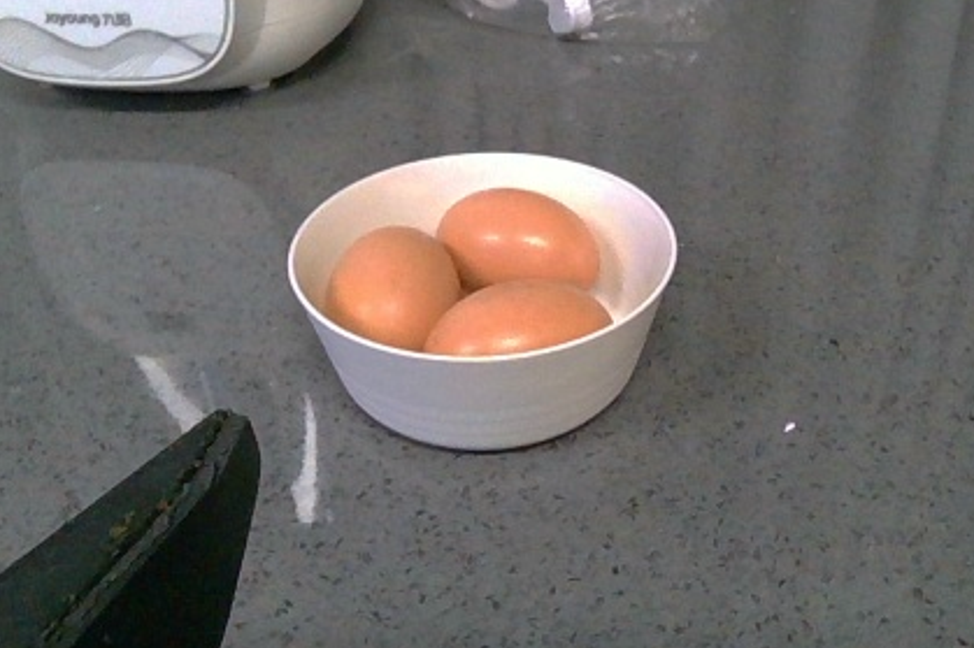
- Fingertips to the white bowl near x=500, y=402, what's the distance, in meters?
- 0.16 meters.
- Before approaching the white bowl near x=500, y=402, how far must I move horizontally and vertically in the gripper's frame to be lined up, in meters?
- Left by 0.02 meters / down by 0.10 meters.
